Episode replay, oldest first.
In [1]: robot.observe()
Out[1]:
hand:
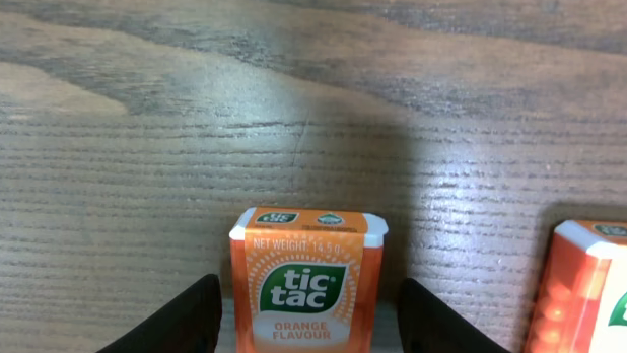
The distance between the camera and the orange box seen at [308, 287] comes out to 8.3 cm.
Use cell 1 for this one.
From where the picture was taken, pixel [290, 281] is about 8.3 cm away.
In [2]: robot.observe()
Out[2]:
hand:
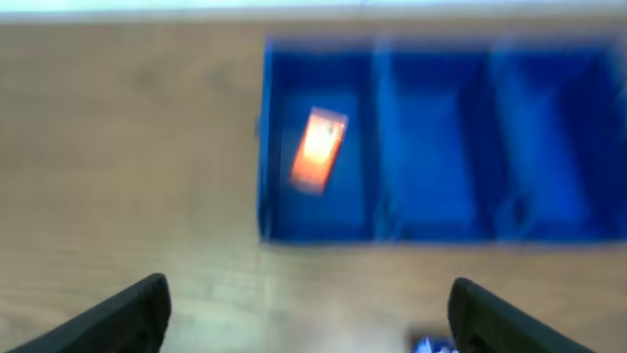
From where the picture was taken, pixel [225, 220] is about 30.9 cm away.
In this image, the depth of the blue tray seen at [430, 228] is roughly 29.7 cm.
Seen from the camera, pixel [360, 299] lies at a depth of 28.6 cm.
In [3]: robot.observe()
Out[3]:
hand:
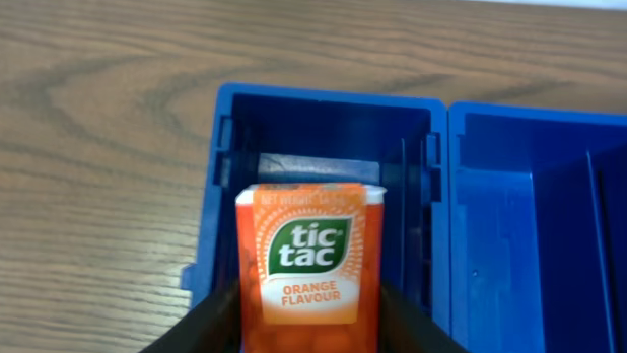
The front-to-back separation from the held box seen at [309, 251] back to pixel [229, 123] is 5.5 cm.
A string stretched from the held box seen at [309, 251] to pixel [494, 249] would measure 17.0 cm.
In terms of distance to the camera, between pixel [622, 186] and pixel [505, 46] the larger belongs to pixel [505, 46].
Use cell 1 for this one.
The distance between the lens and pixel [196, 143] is 9.0 cm.
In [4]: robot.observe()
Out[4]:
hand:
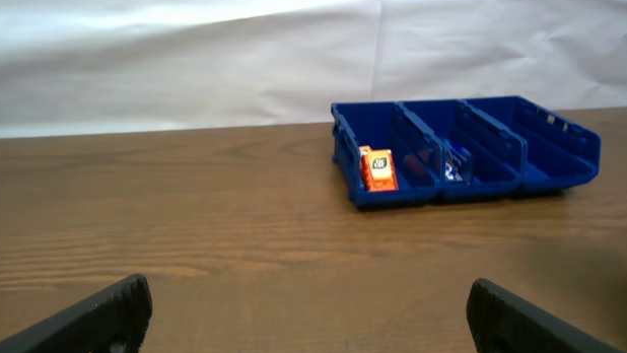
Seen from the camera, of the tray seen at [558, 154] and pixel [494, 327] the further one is the tray seen at [558, 154].
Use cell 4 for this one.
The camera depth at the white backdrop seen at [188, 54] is 52.8 cm.
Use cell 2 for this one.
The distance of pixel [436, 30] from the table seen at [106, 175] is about 40.2 cm.
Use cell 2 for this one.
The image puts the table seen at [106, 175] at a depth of 32.2 cm.
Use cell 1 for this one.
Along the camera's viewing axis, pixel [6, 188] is 9.6 cm out.
